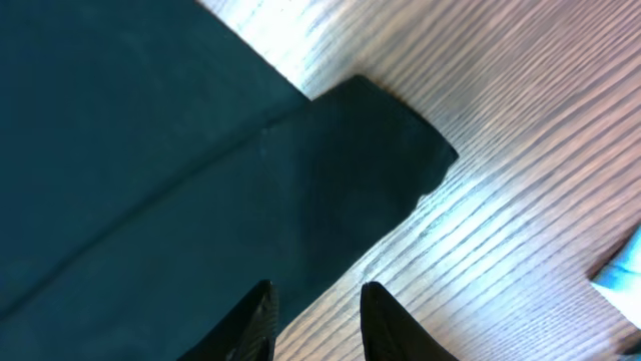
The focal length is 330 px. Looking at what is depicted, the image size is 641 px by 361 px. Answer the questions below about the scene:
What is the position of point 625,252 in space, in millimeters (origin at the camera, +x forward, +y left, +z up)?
(203, -194, -46)

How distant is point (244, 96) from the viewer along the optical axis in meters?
0.18

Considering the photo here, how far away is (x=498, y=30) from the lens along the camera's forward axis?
0.544 feet

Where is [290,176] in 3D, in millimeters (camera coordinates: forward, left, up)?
(201, 16, 1)

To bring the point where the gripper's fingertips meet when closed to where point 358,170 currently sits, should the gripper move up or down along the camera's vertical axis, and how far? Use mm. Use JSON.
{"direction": "up", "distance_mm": 40}

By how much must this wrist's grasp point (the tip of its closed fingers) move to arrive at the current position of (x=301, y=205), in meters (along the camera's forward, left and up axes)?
(0.113, 0.010, 0.018)

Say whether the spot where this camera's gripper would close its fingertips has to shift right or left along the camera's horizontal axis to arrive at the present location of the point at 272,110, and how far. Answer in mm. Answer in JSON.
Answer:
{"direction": "left", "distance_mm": 26}

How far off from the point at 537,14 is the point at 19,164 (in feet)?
1.03

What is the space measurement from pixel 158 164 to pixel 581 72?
246 mm

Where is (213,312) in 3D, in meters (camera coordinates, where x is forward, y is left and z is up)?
(0.244, 0.078, -0.100)

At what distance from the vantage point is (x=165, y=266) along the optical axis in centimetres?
22.8

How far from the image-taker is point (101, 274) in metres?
0.23

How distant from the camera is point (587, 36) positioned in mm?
164

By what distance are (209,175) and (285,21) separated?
0.10m

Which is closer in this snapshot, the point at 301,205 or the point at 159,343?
the point at 301,205

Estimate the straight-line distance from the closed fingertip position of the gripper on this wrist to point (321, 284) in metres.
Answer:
0.14

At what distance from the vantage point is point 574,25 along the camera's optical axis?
0.16 m

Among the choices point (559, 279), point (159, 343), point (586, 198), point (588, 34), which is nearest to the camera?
point (588, 34)

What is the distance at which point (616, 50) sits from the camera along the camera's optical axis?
166 millimetres

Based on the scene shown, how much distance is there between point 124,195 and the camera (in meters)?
0.21

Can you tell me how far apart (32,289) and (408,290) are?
28.1cm

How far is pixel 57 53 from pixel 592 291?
0.37 m

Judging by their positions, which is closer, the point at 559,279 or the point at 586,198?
the point at 586,198

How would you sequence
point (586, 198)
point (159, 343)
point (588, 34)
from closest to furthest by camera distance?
point (588, 34) < point (586, 198) < point (159, 343)

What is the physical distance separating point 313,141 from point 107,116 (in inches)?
4.91

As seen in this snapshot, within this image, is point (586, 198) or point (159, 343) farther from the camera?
point (159, 343)

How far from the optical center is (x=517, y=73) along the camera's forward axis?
17.3 centimetres
